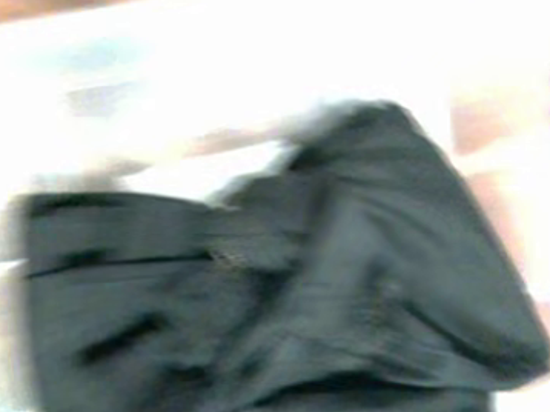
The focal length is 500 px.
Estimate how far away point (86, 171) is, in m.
0.341
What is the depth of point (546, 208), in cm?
38.3
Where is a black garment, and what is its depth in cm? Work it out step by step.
Location: (301, 317)
Edges: (40, 391), (508, 263)
Apparent size = sqrt((508 - 40)^2 + (391 - 263)^2) = 485 px
Actual size ≈ 29.8 cm
Depth = focal length * actual size / apparent size = 500 * 29.8 / 485 = 30.7 cm
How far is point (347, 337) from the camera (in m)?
0.287
